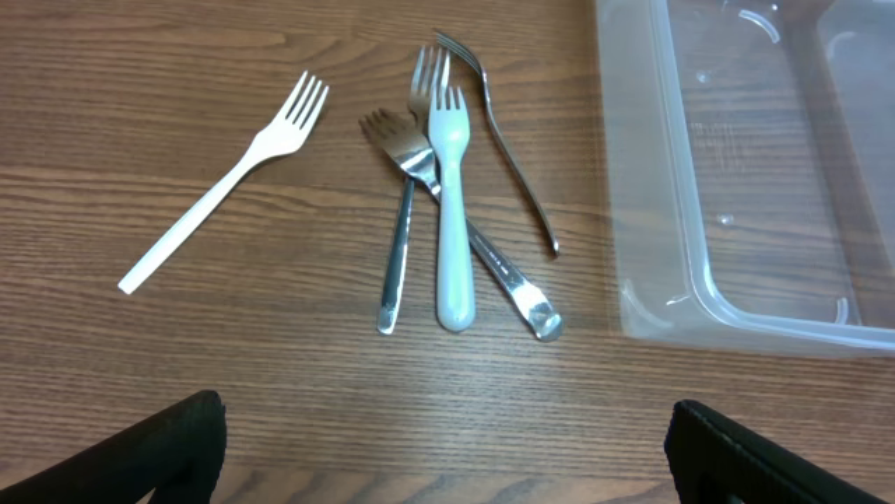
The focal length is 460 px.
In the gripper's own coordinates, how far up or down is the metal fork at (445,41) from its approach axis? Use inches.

2.6 in up

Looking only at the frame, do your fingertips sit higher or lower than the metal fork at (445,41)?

Lower

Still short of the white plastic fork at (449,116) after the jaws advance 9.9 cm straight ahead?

Yes

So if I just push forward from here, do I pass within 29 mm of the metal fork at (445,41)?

No

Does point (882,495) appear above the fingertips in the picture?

No

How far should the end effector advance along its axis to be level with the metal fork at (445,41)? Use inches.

About 11.7 in

